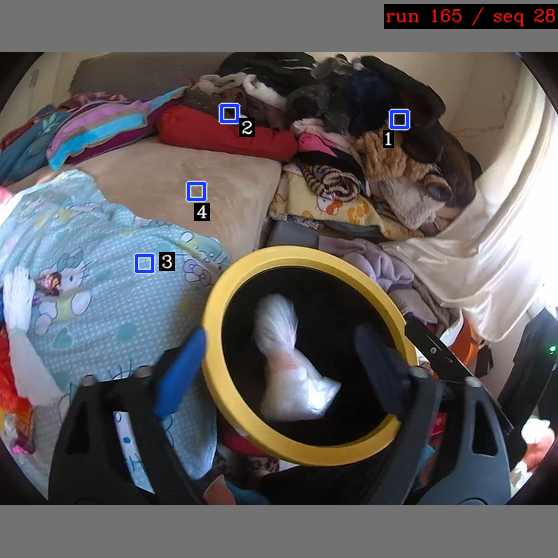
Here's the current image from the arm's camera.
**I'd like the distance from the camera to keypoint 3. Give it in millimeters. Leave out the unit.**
218

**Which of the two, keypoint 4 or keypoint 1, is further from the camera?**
keypoint 1

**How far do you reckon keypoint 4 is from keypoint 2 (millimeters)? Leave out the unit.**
494

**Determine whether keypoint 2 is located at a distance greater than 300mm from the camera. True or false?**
true

